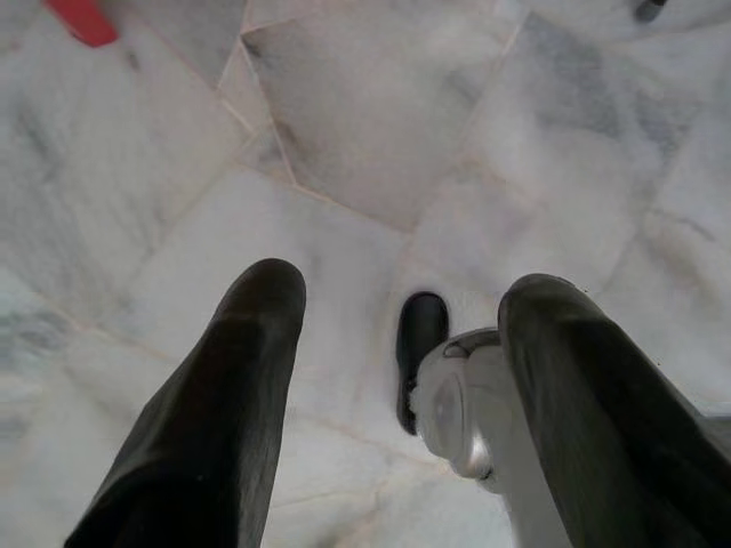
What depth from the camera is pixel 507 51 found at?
62.4 centimetres

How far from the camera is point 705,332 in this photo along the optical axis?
2.182ft

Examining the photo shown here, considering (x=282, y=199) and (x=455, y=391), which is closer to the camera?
(x=455, y=391)

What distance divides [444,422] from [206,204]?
47.2 centimetres

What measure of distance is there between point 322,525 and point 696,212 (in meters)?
0.697

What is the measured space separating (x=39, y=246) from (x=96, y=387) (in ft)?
0.704

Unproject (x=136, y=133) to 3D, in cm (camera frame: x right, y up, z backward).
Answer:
(-31.7, 19.1, -63.1)

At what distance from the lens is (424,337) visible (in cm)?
61.6

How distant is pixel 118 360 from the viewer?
657mm

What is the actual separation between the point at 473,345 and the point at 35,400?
0.666 meters

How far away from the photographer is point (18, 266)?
2.124 ft

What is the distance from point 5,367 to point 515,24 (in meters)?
0.857

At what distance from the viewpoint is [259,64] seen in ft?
2.041

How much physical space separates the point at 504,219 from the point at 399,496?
423mm

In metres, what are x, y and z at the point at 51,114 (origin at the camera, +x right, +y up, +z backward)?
(-0.433, 0.216, -0.630)

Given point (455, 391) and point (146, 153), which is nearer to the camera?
point (455, 391)

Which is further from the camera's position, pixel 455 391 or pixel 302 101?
pixel 302 101

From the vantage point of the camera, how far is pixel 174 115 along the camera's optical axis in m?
0.628

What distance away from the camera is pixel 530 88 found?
0.628 metres

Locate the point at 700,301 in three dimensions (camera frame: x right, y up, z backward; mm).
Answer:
(475, -42, -660)

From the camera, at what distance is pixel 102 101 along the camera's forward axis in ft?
2.059
